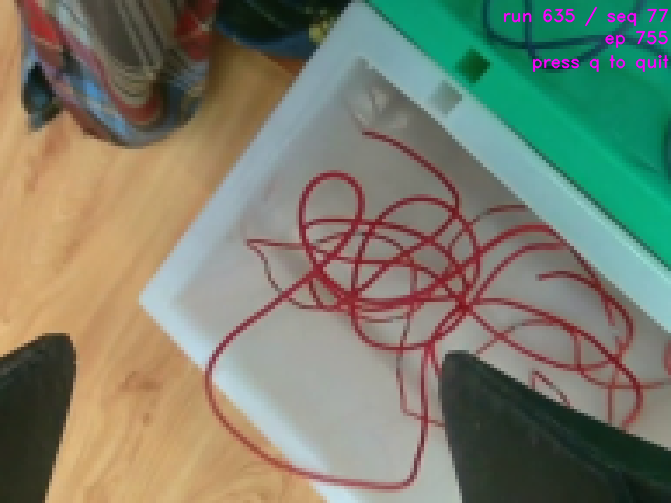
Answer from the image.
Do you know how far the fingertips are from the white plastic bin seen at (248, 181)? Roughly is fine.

63 mm.

